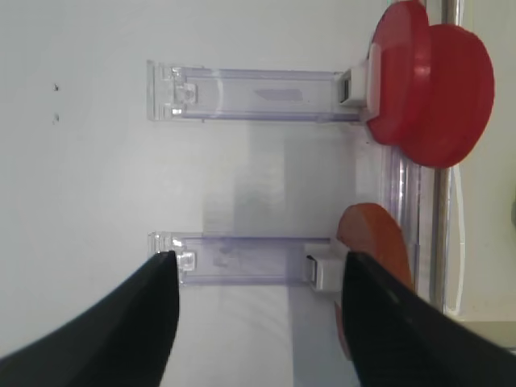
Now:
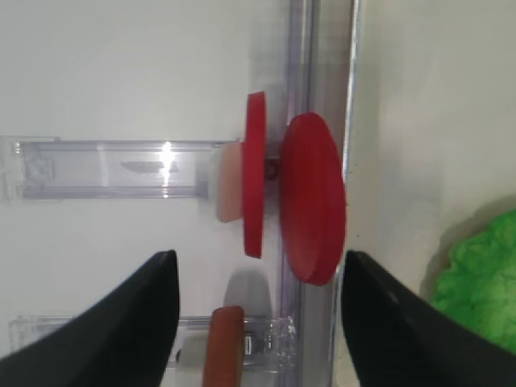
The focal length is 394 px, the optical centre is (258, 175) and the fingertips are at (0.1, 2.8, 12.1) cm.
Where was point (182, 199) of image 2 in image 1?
[305, 124]
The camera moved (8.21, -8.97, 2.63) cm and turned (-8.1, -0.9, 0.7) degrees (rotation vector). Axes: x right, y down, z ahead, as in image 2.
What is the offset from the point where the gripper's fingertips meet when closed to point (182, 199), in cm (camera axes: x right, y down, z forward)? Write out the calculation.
Same point in image 1: (305, 124)
Lens distortion: small
Corrected for the turn = (305, 124) rotated by (8.1, 0.9, -0.7) degrees = (312, 65)
Shift in y = 65 - 199 = -134 px
Pixels from centre = 65 - 175 = -110 px
Depth = (focal length × move down - pixels from centre × move ahead) / shift = (394 × (-8.97) - (-110) × 2.63) / (-134) = (-3534.18 - (-289.3)) / (-134) = -3244.88 / (-134) = 24.2 cm
Right of the camera = (x - centre x) × depth / focal length = (182 - 258) × 24.2 / 394 = -4.7 cm
Down from the camera = (y - centre y) × depth / focal length = (199 - 175) × 24.2 / 394 = 1.5 cm
Offset = (right, down, depth) - fingertips = (-4.7, 1.5, 24.2) - (0.1, 2.8, 12.1) = (-4.8, -1.3, 12.1) cm
Would closing now pinch that exact spot? no
